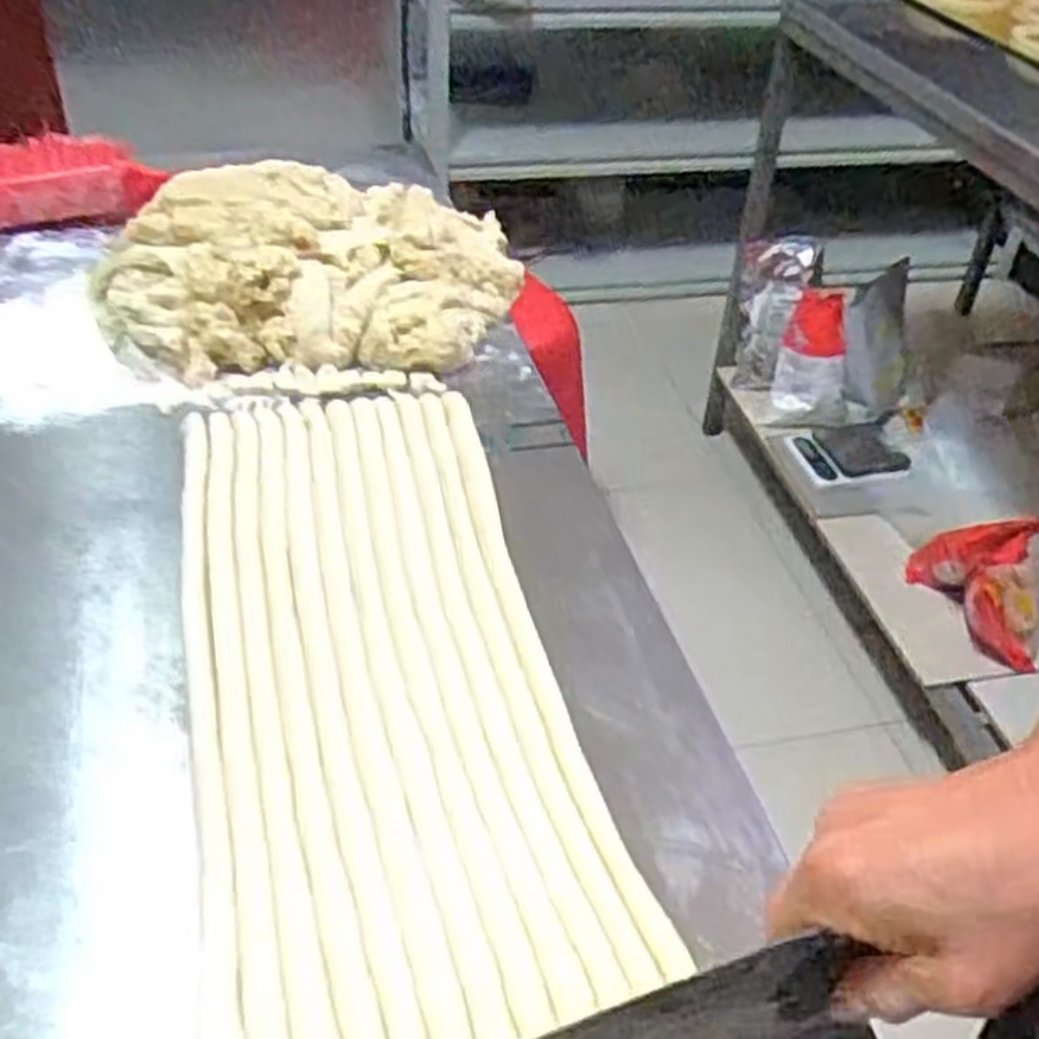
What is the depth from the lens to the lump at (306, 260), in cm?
78.1
